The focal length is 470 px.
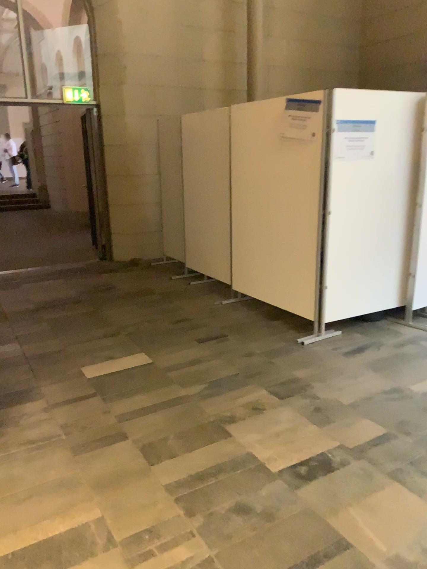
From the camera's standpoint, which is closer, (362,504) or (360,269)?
(362,504)

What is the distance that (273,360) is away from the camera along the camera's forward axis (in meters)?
3.51

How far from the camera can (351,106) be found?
3543 millimetres

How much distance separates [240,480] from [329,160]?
2376 millimetres

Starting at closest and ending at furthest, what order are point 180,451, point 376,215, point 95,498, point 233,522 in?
1. point 233,522
2. point 95,498
3. point 180,451
4. point 376,215

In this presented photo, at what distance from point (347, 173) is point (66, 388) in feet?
8.49

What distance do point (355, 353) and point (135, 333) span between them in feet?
5.94

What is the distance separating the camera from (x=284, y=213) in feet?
13.2

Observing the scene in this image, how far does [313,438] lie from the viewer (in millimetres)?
2561

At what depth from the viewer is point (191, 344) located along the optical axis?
12.5ft

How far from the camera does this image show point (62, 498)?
2152 millimetres

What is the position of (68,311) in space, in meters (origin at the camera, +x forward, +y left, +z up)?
(4.65, 1.41, -0.32)

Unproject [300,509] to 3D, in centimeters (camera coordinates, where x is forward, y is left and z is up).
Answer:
(206, -38, -100)

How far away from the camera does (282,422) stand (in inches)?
107

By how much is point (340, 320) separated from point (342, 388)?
110 centimetres

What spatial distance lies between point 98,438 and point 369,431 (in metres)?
1.49

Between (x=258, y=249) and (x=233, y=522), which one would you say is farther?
(x=258, y=249)

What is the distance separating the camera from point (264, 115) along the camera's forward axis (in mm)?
4062

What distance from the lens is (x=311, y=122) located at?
362 cm

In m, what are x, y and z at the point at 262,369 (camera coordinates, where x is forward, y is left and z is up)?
(3.38, -0.36, -0.65)

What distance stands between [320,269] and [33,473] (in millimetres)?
2480

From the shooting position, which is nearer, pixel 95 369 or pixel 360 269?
pixel 95 369

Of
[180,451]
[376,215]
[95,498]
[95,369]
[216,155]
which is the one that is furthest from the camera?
[216,155]
